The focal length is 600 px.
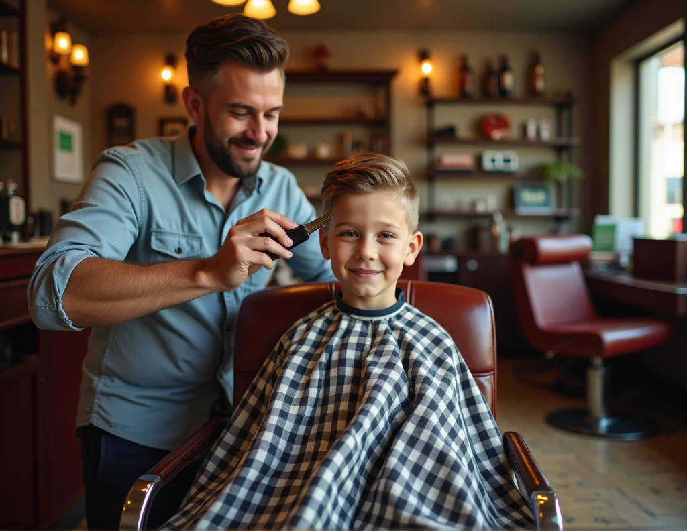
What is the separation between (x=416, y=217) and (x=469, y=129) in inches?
184

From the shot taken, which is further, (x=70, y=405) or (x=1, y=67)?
(x=1, y=67)

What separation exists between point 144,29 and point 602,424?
512 cm

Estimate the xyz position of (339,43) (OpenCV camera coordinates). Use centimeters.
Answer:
(-4, -215, 585)

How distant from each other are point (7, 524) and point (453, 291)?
1778 millimetres

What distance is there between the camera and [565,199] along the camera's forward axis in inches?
234

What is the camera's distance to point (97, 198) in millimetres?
1409

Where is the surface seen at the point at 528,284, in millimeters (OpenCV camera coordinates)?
(1148, 119, 3748)

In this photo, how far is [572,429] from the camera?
3508 millimetres

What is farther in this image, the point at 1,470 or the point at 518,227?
the point at 518,227

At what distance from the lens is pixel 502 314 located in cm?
512

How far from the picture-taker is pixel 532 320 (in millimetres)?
3717

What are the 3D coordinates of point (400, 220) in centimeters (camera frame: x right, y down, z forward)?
(14, -11, 145)

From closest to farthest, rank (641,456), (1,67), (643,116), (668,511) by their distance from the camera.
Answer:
1. (668,511)
2. (641,456)
3. (1,67)
4. (643,116)

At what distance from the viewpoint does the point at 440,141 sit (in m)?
5.77

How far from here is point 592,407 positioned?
11.8 feet

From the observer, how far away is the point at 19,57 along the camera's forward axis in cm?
390

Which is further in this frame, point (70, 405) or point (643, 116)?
point (643, 116)

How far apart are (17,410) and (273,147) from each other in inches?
149

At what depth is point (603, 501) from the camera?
2660 millimetres

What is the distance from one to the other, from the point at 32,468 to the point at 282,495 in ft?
5.18

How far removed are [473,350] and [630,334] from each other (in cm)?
228

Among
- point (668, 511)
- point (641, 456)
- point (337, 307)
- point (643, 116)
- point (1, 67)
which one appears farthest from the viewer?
point (643, 116)
